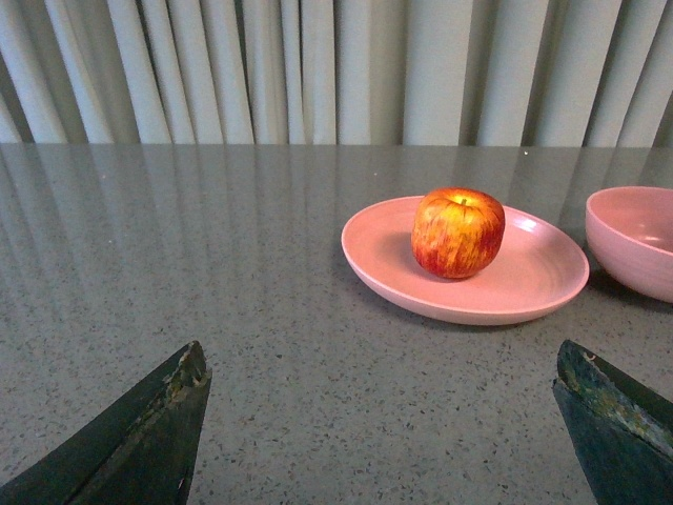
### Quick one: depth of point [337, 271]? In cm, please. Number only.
35.5

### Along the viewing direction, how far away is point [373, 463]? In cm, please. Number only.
20.0

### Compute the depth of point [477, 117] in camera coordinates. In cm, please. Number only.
73.2

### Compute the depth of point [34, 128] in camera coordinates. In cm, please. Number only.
70.4

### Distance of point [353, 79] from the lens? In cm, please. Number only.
66.4

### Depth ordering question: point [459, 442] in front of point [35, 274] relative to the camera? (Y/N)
Y

